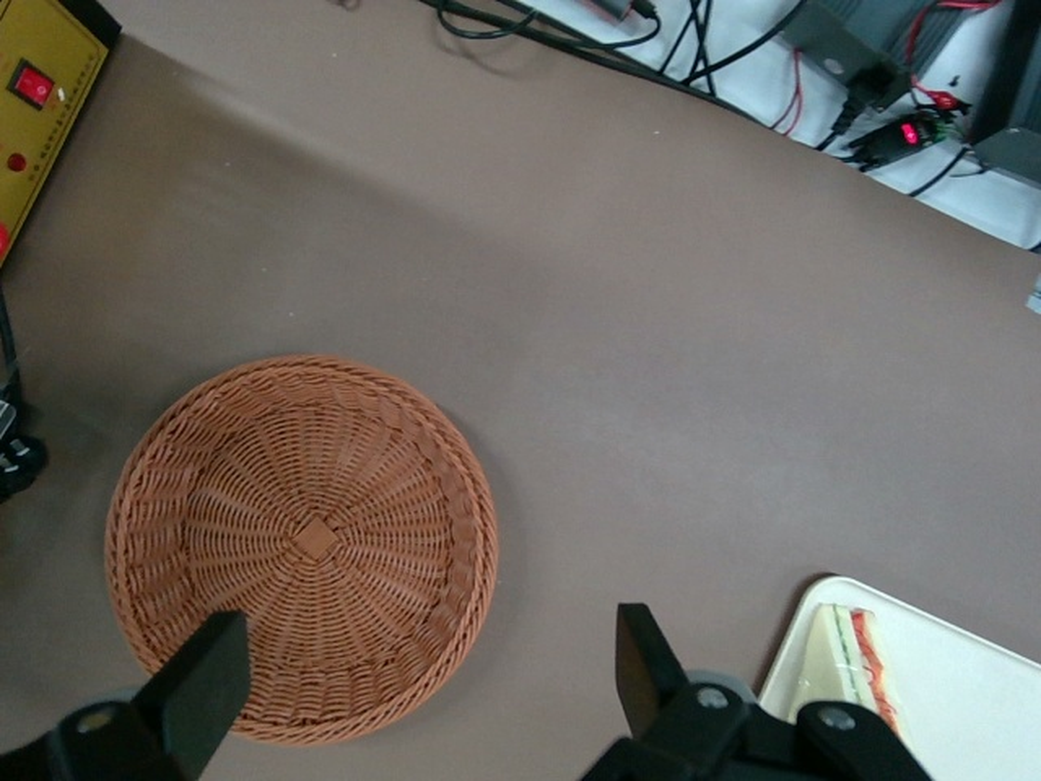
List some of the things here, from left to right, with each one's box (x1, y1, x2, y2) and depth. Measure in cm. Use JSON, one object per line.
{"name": "round wicker basket", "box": [106, 356, 498, 745], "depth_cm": 51.6}
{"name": "white tray", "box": [760, 576, 1041, 781], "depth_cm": 55.3}
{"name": "sandwich", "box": [789, 604, 908, 744], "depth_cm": 52.8}
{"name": "black power adapter", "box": [844, 111, 947, 171], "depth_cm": 54.3}

